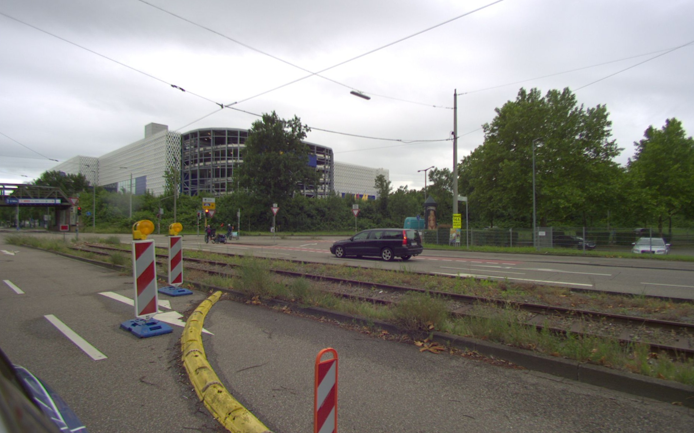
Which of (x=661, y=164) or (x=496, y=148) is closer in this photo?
(x=496, y=148)

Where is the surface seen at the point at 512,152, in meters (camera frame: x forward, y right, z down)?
(35.23, 15.62, -5.94)

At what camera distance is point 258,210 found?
241 ft

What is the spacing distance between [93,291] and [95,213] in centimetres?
6898

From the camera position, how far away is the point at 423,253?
15632 mm

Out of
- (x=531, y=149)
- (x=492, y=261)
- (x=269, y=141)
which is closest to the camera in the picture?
(x=492, y=261)

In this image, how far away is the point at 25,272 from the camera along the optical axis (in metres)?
11.8

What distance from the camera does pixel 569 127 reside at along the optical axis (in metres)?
36.2

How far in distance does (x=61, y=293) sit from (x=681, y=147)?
51.0 metres

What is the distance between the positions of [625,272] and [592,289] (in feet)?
18.9

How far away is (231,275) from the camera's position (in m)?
10.9

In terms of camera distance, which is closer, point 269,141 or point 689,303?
point 689,303

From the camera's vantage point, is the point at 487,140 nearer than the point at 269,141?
Yes

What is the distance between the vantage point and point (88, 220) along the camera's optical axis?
6392cm

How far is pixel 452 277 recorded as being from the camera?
10.6 meters

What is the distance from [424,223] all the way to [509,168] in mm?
17027

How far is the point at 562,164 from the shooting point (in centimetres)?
3474

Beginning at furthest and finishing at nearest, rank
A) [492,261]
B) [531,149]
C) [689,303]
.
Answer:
[531,149]
[492,261]
[689,303]

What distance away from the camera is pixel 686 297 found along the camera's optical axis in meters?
8.35

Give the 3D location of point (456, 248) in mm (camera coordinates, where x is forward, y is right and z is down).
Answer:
(22844, 6706, 1910)

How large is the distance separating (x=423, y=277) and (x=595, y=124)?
111 ft

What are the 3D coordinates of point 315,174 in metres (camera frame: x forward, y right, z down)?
(68.75, -5.91, -7.58)

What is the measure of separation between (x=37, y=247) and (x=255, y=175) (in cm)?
4638
